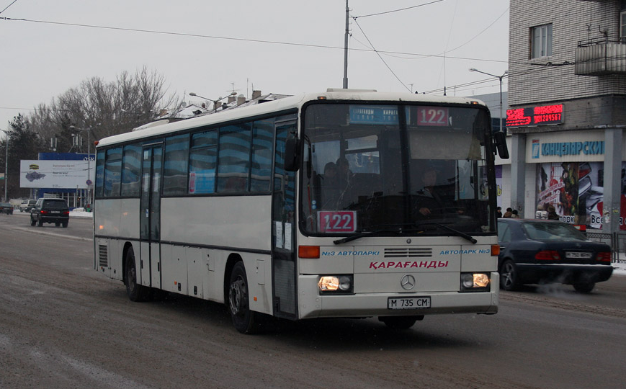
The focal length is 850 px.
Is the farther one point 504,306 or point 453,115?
point 504,306

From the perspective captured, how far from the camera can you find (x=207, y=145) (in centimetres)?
1173

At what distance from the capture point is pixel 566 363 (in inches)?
336

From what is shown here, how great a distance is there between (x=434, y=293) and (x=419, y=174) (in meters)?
1.32

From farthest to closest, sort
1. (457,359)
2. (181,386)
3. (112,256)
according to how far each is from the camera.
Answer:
1. (112,256)
2. (457,359)
3. (181,386)

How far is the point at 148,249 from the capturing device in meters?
13.9

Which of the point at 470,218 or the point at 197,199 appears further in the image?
the point at 197,199

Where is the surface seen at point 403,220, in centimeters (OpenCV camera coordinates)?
(98, 29, 925)

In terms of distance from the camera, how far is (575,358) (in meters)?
8.83

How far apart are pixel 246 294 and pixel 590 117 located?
84.5 ft

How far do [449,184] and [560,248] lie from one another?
7724 millimetres

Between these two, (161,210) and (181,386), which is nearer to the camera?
(181,386)

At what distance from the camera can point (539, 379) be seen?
25.2 feet

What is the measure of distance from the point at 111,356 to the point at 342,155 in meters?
3.19

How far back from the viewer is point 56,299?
557 inches

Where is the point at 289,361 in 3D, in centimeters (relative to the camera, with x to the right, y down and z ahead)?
(-24, 169, 866)

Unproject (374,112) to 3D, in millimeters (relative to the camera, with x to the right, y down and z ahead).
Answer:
(681, -898, 9369)

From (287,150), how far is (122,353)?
8.97ft

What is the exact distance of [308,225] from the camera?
9.07 m

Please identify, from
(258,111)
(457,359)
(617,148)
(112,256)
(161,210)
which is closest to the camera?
(457,359)

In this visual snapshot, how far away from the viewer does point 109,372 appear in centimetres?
797

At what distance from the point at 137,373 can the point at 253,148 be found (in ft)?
11.5

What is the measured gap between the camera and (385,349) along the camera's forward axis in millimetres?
9477
